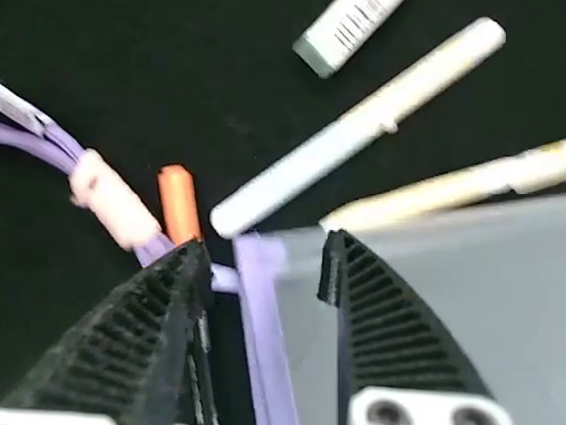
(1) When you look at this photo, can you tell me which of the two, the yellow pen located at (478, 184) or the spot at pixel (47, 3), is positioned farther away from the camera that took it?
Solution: the yellow pen located at (478, 184)
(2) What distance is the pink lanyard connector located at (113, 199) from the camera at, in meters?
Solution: 0.180 meters
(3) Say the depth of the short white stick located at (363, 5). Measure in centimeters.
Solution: 19.8 centimeters
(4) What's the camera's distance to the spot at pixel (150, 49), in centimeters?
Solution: 19.5 centimeters
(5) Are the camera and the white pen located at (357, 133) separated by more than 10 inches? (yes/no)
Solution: no
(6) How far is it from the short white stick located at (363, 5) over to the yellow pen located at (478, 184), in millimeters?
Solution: 88 millimeters
